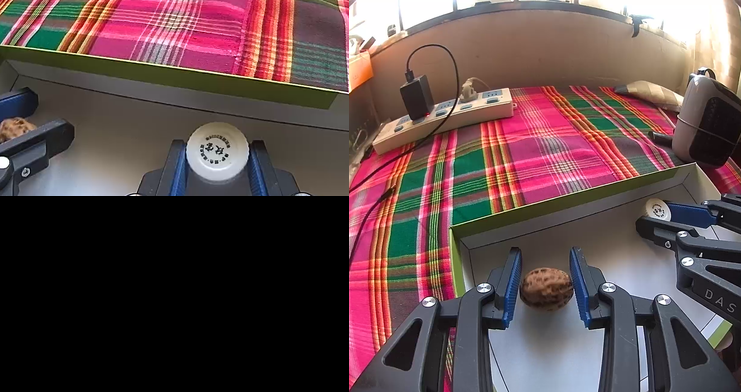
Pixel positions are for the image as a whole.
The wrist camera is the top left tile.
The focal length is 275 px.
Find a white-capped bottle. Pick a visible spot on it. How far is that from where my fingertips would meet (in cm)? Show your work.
Where the fingertips would meet: at (216, 156), depth: about 12.9 cm
White-capped bottle: at (216, 152), depth: about 11.2 cm
Ahead = object depth - fingertip depth = 11.2 - 12.9 = -1.7 cm
Right of the fingertips: about 0.0 cm
Down from the fingertips: about -0.7 cm
Distance = sqrt(ahead^2 + right^2 + down^2) = sqrt((-1.7)^2 + 0.0^2 + (-0.7)^2) = 1.8 cm
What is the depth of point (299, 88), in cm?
11.0
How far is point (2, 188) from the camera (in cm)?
7.8
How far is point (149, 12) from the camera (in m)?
0.189
